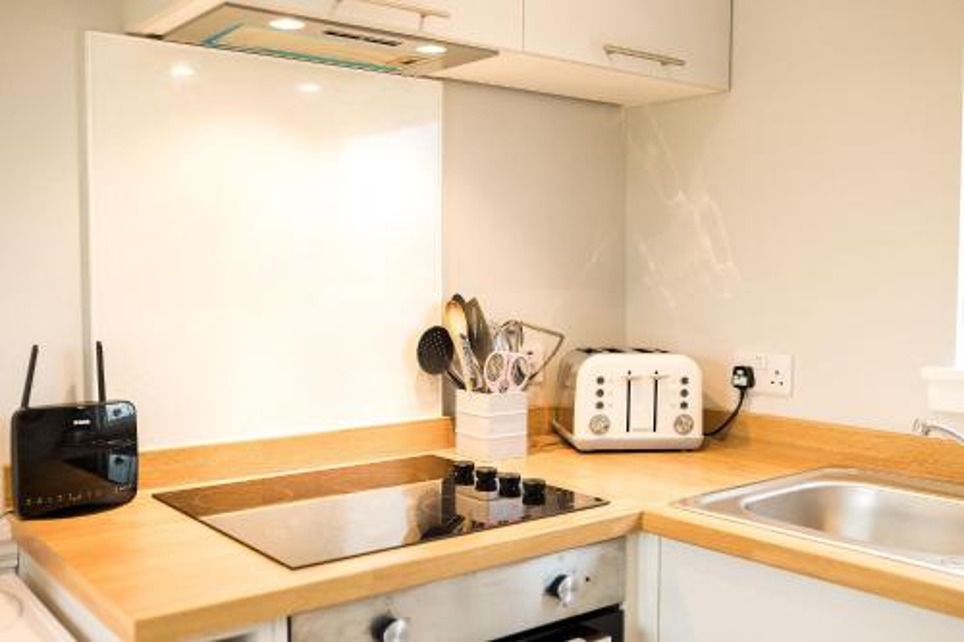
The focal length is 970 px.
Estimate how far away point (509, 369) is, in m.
2.014
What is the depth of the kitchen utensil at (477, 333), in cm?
209.6
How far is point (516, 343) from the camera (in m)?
2.129
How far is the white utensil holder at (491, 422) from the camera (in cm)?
201.6
